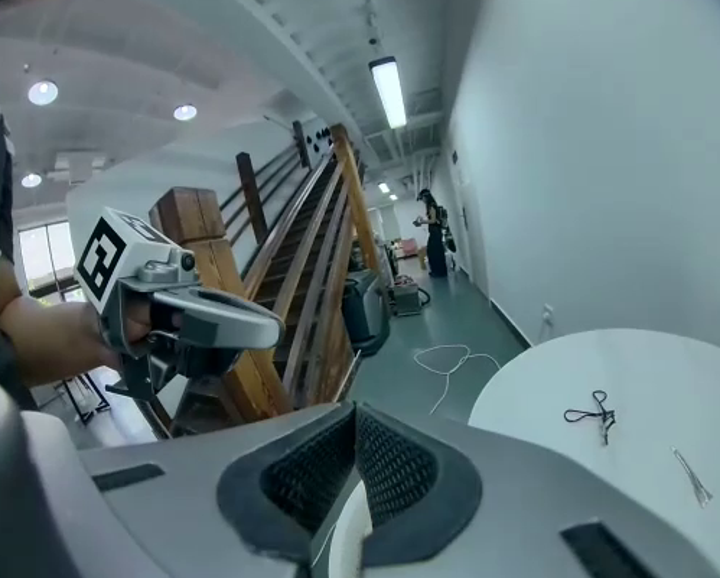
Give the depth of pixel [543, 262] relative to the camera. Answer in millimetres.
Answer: 1003 mm
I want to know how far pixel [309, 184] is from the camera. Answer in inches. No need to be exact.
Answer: 50 in
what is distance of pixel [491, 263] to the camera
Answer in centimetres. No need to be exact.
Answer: 199 cm
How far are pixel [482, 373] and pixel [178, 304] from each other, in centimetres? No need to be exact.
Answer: 162 cm
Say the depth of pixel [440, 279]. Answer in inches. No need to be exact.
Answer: 143 in
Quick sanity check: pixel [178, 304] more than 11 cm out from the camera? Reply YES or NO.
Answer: YES
